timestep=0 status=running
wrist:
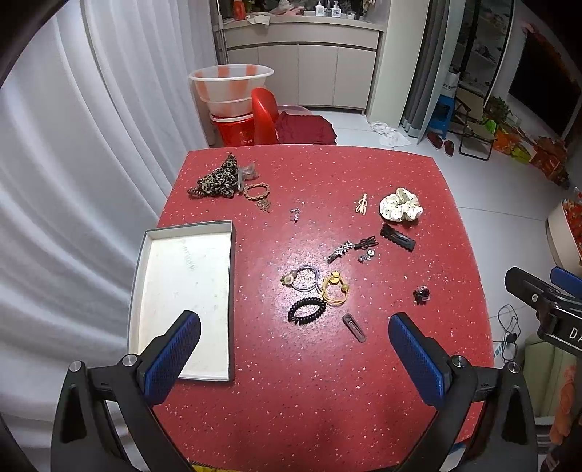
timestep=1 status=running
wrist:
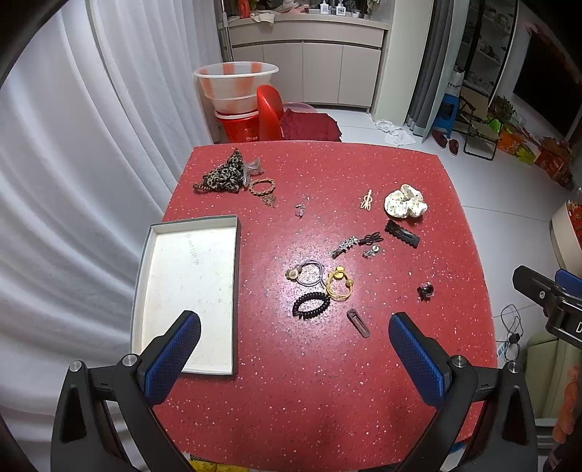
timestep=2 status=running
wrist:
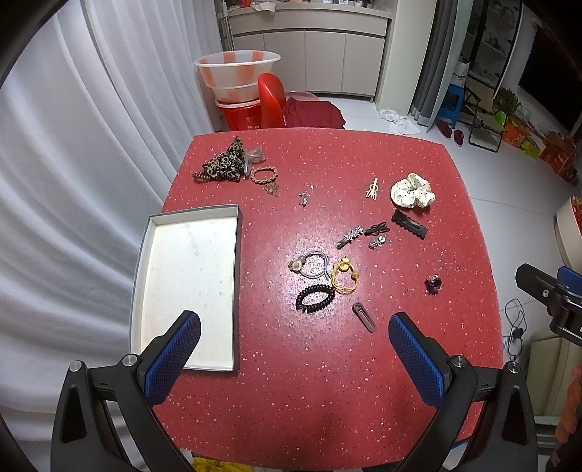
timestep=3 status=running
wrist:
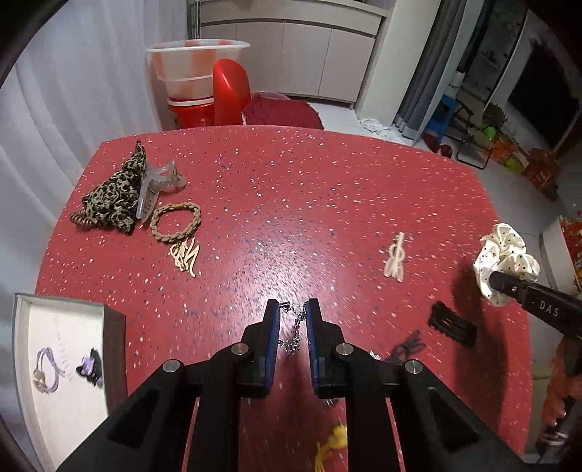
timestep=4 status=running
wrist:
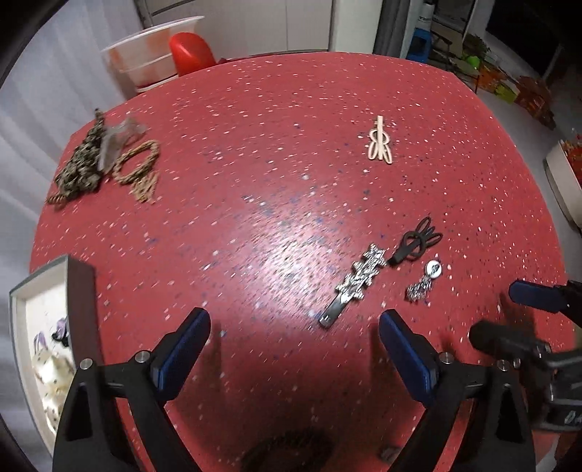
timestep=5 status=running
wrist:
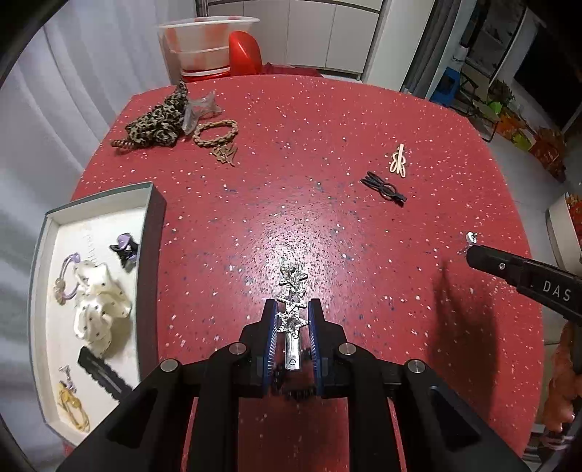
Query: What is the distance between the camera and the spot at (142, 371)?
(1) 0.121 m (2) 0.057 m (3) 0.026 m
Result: (1)
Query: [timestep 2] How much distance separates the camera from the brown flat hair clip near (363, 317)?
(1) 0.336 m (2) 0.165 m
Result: (1)
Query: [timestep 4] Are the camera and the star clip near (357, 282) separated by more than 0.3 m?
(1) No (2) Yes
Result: (1)
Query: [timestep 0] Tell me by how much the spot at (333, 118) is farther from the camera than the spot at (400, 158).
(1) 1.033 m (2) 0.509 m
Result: (1)
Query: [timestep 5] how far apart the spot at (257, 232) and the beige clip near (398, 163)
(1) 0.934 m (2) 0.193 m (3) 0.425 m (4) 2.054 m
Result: (2)
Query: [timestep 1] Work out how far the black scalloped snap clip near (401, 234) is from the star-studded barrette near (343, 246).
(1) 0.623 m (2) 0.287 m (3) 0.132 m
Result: (3)
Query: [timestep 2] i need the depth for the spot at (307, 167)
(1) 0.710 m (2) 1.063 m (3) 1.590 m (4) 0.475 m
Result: (4)
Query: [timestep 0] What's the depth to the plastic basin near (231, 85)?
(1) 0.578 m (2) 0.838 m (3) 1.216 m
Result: (2)
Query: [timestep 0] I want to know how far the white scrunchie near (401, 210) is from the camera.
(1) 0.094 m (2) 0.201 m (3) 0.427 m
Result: (3)
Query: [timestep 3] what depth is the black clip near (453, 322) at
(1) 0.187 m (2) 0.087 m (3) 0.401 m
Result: (1)
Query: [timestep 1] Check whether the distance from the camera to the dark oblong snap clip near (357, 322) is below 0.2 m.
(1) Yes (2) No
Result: (2)
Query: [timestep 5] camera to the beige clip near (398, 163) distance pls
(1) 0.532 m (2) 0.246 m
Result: (2)
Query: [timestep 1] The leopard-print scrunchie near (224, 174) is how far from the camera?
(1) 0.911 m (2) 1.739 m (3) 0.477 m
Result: (3)
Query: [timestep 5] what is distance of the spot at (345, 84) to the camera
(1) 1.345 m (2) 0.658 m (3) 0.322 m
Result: (3)
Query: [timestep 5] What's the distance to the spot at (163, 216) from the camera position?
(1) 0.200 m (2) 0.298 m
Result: (1)
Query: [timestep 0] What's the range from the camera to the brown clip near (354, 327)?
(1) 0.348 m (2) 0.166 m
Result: (1)
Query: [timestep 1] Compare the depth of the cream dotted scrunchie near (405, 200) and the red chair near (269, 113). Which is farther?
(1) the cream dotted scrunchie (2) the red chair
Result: (2)
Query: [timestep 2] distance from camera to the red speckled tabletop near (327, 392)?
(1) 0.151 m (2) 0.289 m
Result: (2)
